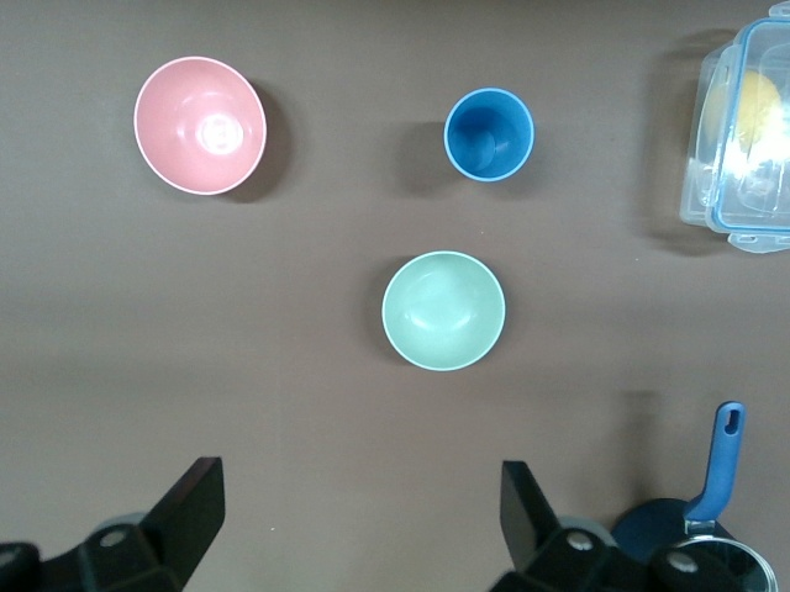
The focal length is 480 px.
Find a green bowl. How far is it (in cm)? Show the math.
Pixel: (444, 308)
Edges: (382, 310), (505, 310)
Span in the image = 505 - 382 = 123 px
Real span ≈ 13.9 cm
Depth = focal length · real span / span in the image = 480 · 13.9 / 123 = 54.2 cm
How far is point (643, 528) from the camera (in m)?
0.605
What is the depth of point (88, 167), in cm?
54.4
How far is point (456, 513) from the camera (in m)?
0.633
